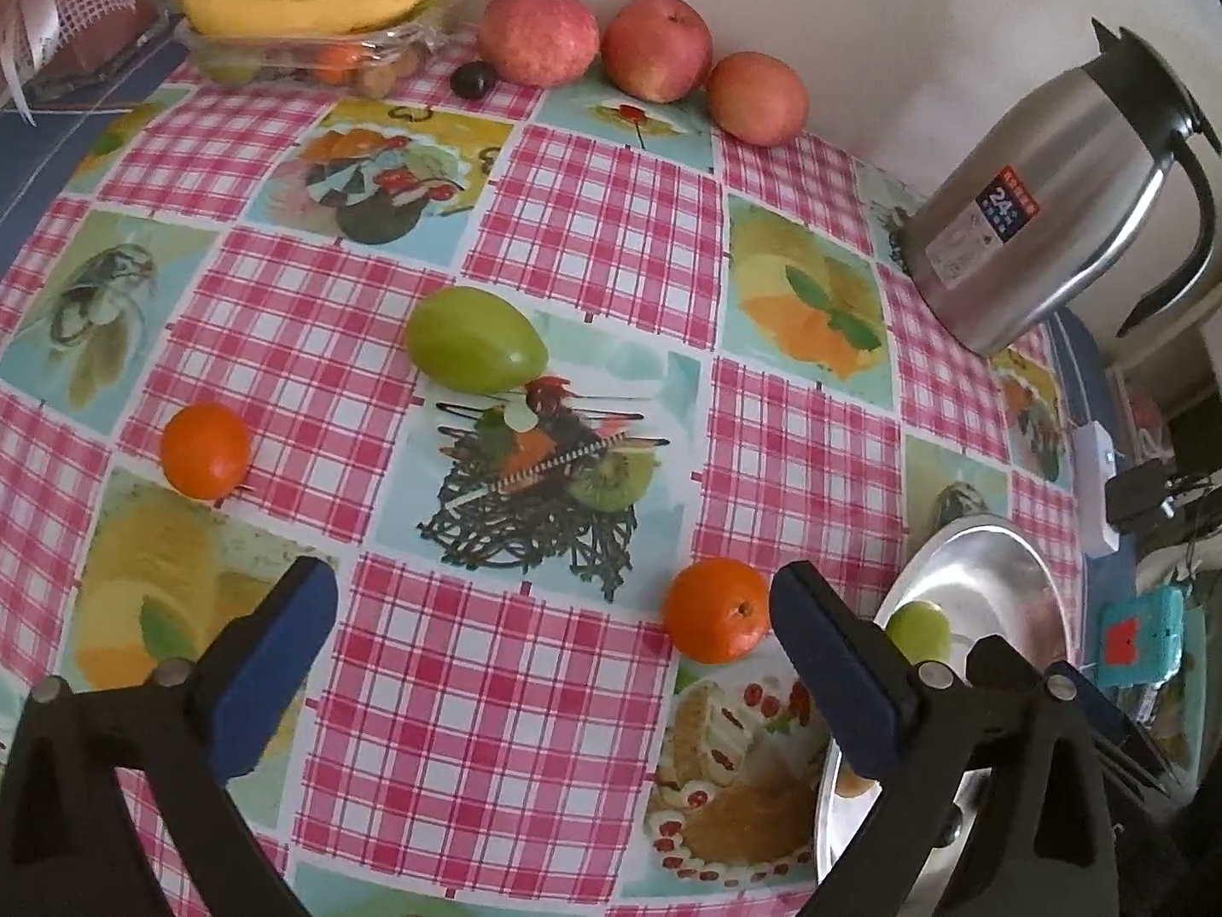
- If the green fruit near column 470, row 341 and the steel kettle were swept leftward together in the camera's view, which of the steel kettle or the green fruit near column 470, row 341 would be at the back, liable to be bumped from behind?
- The steel kettle.
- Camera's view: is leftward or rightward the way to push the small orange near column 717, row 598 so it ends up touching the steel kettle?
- Rightward.
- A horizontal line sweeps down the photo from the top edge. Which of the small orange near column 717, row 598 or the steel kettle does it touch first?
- The steel kettle.
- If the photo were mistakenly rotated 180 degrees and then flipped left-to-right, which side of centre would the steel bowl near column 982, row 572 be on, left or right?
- Right.
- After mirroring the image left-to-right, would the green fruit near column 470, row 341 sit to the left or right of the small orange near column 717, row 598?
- Right.
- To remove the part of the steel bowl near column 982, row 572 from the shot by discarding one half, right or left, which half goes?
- Right.
